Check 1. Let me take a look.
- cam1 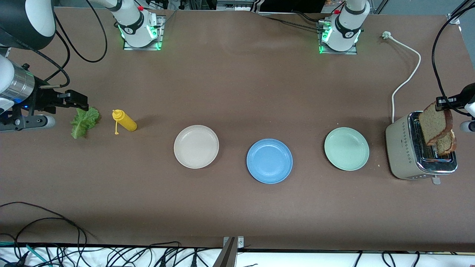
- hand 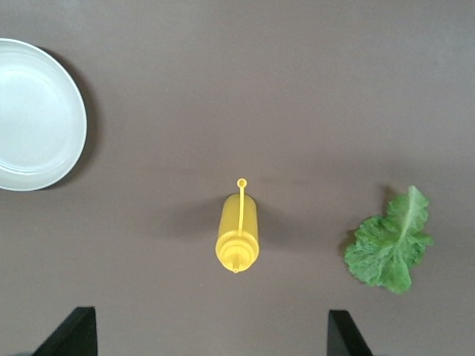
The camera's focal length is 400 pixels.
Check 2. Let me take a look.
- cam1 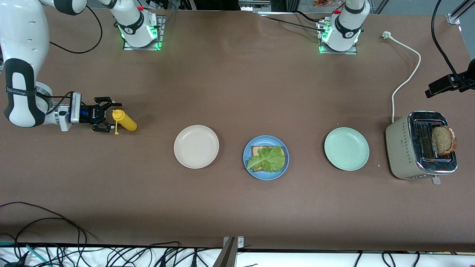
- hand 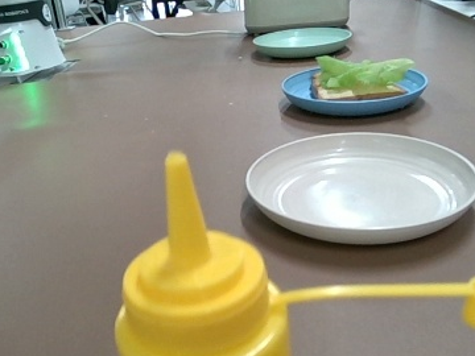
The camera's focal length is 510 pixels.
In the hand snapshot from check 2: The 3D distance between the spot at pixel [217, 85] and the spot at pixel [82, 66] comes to 400 mm.
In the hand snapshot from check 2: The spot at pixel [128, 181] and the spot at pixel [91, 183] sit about 41 mm from each other.
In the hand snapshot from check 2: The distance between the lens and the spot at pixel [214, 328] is 119 mm.
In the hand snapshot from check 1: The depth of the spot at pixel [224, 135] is 542 mm.
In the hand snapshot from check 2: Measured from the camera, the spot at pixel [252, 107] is 750 mm away.
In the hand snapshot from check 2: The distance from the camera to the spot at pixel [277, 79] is 876 mm.
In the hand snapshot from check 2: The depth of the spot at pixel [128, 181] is 550 mm.
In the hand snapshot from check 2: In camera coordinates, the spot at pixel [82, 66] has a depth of 1122 mm.
